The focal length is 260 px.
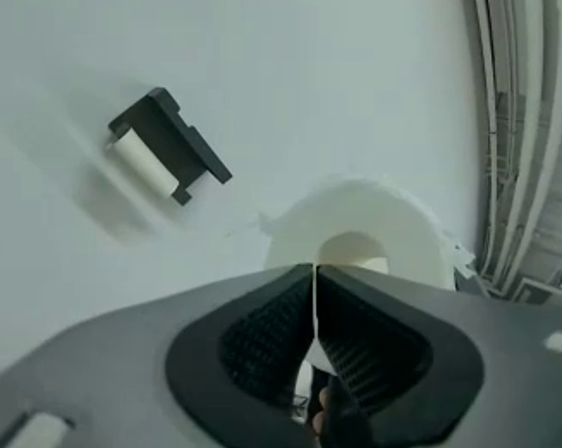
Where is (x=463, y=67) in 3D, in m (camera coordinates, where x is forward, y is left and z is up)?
(1.031, -1.006, 0.804)

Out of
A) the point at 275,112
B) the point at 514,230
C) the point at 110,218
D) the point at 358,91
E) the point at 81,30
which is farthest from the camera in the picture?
the point at 514,230

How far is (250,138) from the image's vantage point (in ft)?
1.777

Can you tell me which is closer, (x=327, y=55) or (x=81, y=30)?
(x=81, y=30)

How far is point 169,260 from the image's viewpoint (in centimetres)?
56.0

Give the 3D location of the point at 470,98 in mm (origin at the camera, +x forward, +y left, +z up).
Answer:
(1211, -1169, 708)

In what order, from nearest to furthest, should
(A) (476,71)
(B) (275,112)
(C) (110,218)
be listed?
(C) (110,218) → (B) (275,112) → (A) (476,71)

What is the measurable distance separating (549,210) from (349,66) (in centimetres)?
290.2

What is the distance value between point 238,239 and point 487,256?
3.565 metres

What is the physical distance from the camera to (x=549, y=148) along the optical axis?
120.3 centimetres

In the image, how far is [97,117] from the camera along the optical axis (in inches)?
14.36

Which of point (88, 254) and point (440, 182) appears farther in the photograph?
point (440, 182)

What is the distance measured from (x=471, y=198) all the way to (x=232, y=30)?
2.266 meters

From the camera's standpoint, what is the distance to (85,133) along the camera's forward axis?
366 millimetres

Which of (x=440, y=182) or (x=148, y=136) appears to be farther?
(x=440, y=182)

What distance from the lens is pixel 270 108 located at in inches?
21.10

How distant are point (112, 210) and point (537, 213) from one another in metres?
2.884

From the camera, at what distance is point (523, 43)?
862 mm

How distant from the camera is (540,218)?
2084mm

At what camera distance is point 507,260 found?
2715 mm

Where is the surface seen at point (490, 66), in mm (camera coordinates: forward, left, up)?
(1036, -1246, 857)

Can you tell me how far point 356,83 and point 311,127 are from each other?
0.687 feet

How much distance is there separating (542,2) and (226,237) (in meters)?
1.747
